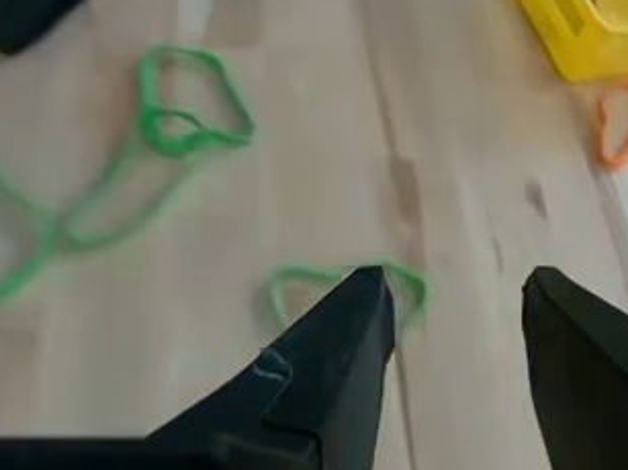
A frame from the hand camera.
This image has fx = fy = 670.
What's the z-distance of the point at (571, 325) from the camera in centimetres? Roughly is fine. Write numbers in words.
Eight centimetres
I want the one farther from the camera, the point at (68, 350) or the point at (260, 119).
The point at (260, 119)
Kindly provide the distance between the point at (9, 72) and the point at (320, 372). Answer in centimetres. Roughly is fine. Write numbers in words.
Twenty-nine centimetres
